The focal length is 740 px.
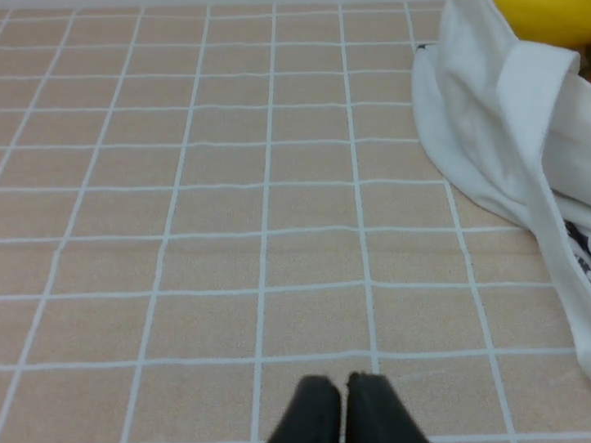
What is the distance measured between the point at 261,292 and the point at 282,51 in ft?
0.731

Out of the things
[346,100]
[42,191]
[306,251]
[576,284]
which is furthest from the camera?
[346,100]

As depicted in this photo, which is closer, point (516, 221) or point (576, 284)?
point (576, 284)

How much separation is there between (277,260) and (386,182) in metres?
0.080

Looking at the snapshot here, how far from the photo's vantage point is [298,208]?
366mm

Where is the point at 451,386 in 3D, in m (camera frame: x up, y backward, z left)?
(-0.064, -0.281, -0.060)

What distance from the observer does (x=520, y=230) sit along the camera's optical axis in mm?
348

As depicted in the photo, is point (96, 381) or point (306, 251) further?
point (306, 251)

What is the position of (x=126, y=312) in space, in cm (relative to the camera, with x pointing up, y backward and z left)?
(-3.9, -31.5, 7.1)

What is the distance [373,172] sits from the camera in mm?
387

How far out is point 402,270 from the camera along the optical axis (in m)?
0.329

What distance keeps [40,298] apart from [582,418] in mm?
226

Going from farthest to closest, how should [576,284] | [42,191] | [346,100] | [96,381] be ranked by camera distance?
[346,100] > [42,191] > [96,381] > [576,284]

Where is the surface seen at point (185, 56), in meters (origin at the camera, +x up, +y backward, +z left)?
(0.107, -0.489, 0.071)

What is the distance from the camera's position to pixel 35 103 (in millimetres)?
447

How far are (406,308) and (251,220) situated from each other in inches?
3.61

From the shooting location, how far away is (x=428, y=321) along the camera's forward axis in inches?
12.04

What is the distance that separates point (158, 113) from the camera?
43.7 cm

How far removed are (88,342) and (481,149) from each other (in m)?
0.197

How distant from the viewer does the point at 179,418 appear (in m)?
0.273

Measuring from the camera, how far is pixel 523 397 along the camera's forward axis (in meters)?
0.275

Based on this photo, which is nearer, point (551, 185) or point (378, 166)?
point (551, 185)
